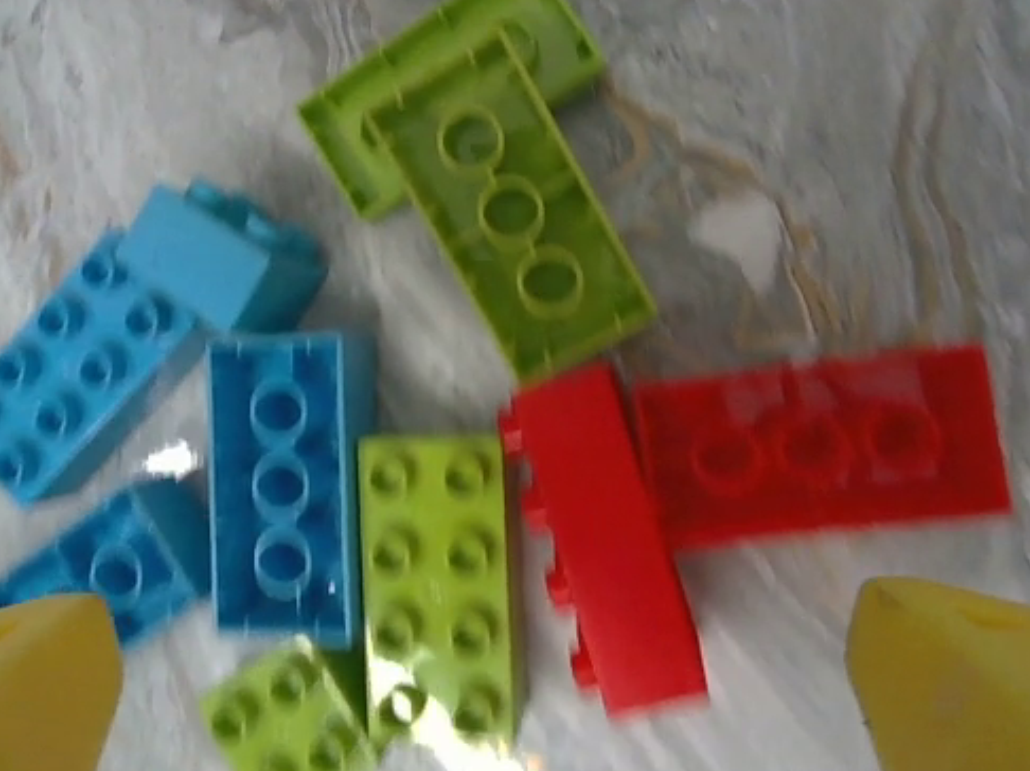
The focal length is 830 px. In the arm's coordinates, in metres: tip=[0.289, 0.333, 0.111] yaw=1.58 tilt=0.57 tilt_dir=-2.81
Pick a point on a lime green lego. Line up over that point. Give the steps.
Lime green lego: pixel (473, 140)
Where the gripper would land: (548, 531)
Error right in the image ≈ -0.013 m
Error up in the image ≈ 0.076 m
Image right, in the arm's axes = (cos(yaw), sin(yaw)) = (cos(1.58), sin(1.58)) = (-0.009, 1.000)
Image up, in the arm's axes = (-sin(yaw), cos(yaw)) = (-1.000, -0.009)
Move = error right · image right + error up · image up = -0.013 · (-0.009, 1.000) + 0.076 · (-1.000, -0.009) = (-0.076, -0.014) m
New position = tip + move = (0.289, 0.333) + (-0.076, -0.014) = (0.213, 0.319) m
Length of the move = √((-0.076)² + (-0.014)²) = 0.077 m
Already lined up (within 0.02 m)? 0.077 ≥ 0.02, so no
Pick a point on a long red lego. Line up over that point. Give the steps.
Long red lego: pixel (566, 426)
Where the gripper would land: (548, 531)
Error right in the image ≈ 0.003 m
Error up in the image ≈ 0.019 m
Image right, in the arm's axes = (cos(yaw), sin(yaw)) = (cos(1.58), sin(1.58)) = (-0.009, 1.000)
Image up, in the arm's axes = (-sin(yaw), cos(yaw)) = (-1.000, -0.009)
Move = error right · image right + error up · image up = 0.003 · (-0.009, 1.000) + 0.019 · (-1.000, -0.009) = (-0.019, 0.003) m
New position = tip + move = (0.289, 0.333) + (-0.019, 0.003) = (0.270, 0.336) m
Length of the move = √((-0.019)² + 0.003²) = 0.019 m
Already lined up (within 0.02 m)? 0.019 < 0.02, so yes
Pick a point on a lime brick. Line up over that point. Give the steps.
Lime brick: pixel (444, 670)
Where the gripper would land: (548, 531)
Error right in the image ≈ -0.024 m
Error up in the image ≈ -0.032 m
Image right, in the arm's axes = (cos(yaw), sin(yaw)) = (cos(1.58), sin(1.58)) = (-0.009, 1.000)
Image up, in the arm's axes = (-sin(yaw), cos(yaw)) = (-1.000, -0.009)
Move = error right · image right + error up · image up = -0.024 · (-0.009, 1.000) + (-0.032) · (-1.000, -0.009) = (0.032, -0.024) m
New position = tip + move = (0.289, 0.333) + (0.032, -0.024) = (0.321, 0.309) m
Length of the move = √(0.032² + (-0.024)²) = 0.040 m
Already lined up (within 0.02 m)? 0.040 ≥ 0.02, so no
